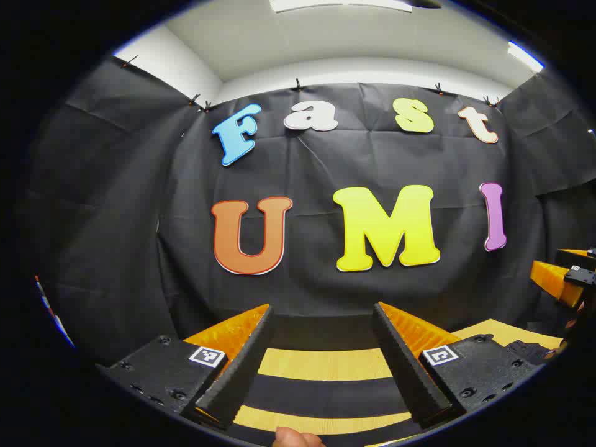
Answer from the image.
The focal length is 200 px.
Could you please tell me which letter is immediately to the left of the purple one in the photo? The yellow letter M is immediately to the left of the purple one.
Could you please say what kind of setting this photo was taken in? An indoor room with dark hanging sheets
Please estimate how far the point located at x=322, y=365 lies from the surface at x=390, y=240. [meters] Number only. 0.512
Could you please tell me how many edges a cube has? A cube has twelve edges.
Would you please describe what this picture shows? A wide-angle view shows colourful letters spelling "Fast UMI" on a black backdrop, with two gripper fingers with orange parts in the foreground.
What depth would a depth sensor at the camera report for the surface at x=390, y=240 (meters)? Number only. 0.636
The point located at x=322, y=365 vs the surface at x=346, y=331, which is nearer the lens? point located at x=322, y=365
